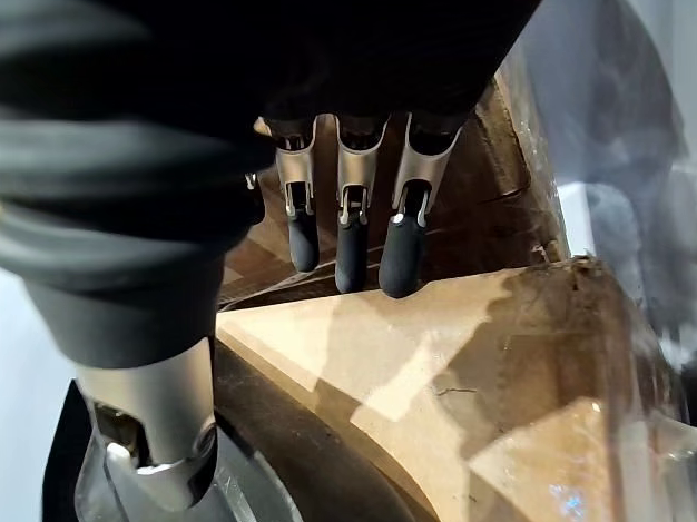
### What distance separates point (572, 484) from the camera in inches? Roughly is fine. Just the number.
4

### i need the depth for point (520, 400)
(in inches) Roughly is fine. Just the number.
5

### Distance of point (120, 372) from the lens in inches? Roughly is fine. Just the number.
2

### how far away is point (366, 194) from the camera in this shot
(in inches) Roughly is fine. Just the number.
5

